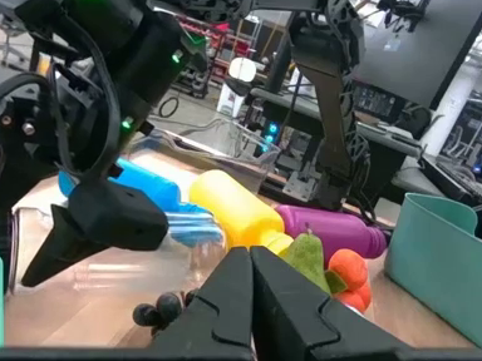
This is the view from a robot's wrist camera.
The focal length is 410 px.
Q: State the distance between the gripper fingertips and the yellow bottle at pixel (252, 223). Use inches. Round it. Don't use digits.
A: Fourteen inches
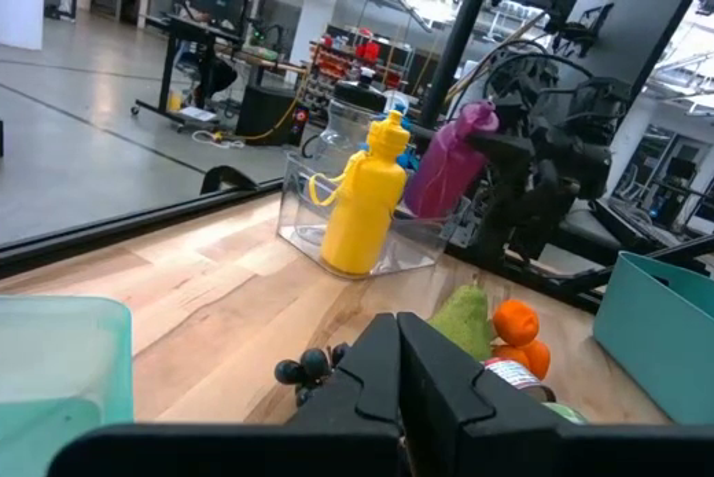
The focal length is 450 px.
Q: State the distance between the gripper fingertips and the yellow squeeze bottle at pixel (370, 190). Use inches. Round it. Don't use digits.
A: Fifteen inches
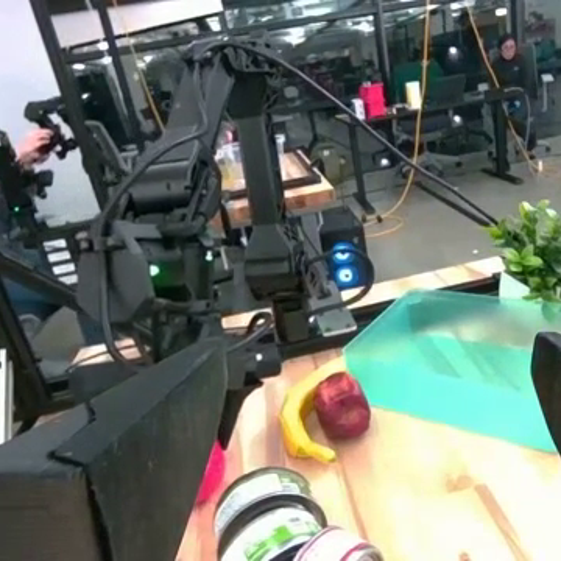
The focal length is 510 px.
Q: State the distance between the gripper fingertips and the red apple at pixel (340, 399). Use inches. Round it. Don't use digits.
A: Seventeen inches
